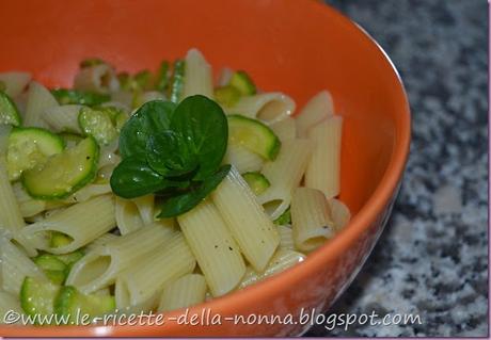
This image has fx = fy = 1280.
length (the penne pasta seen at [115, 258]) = 4.4 centimeters
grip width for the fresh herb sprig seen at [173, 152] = 4.1 centimeters
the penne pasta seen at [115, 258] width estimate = 1.2 centimeters
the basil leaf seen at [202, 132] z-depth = 48.1 centimeters
